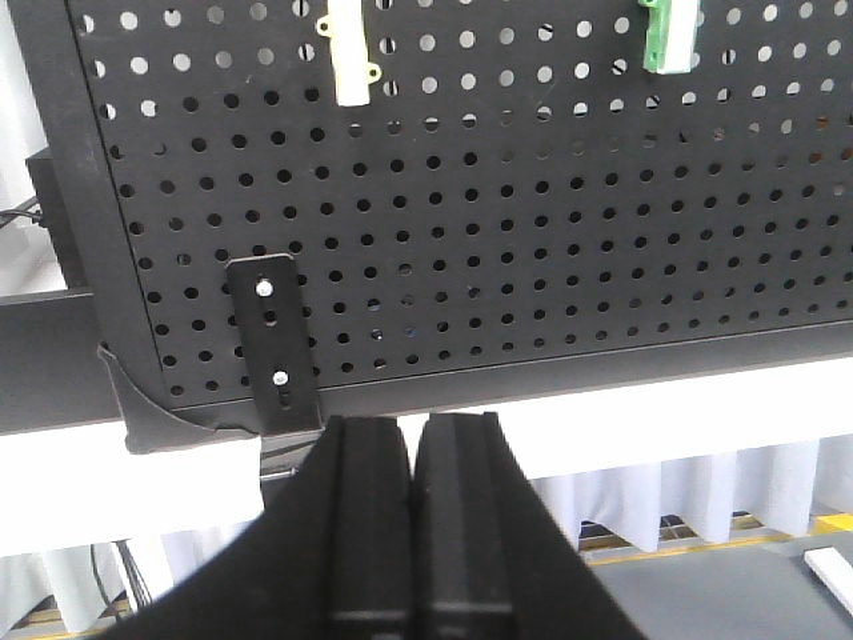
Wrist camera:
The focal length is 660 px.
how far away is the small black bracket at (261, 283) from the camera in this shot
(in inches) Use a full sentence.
Seen from the camera, the small black bracket at (261, 283) lies at a depth of 11.5 in.
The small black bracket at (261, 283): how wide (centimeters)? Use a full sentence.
Side to side, the width of the small black bracket at (261, 283) is about 2.9 cm.
